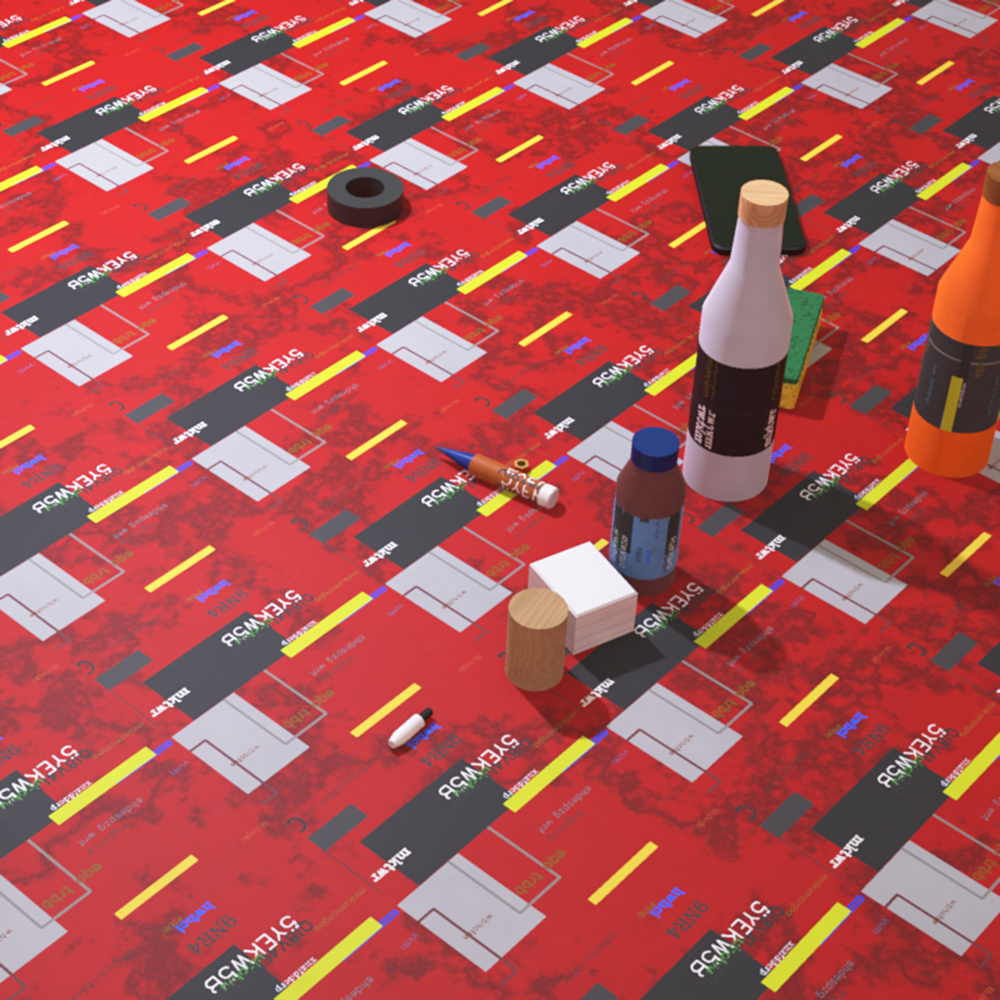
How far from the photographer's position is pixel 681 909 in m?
1.153

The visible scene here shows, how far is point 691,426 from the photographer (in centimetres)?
140.8

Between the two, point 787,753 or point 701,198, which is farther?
point 701,198

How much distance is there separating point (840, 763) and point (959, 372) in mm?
308

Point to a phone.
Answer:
(725, 184)

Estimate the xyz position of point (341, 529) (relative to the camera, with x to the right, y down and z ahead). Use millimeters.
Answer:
(-107, 20, 1386)

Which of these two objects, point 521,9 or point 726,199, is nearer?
point 726,199

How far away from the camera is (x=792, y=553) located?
4.542ft

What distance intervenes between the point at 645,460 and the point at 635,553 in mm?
72

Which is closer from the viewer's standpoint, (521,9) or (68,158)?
(68,158)

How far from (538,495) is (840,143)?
0.568 metres

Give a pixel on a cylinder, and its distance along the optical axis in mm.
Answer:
(536, 639), 1249 mm

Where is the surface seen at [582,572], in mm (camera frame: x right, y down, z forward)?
(53, 46, 1310)

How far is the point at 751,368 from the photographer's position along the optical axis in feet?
4.423

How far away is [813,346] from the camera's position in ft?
5.135

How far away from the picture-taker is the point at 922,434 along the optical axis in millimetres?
1443

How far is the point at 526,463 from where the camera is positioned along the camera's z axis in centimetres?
143.8

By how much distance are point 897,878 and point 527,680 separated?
254 millimetres

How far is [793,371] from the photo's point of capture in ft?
4.890
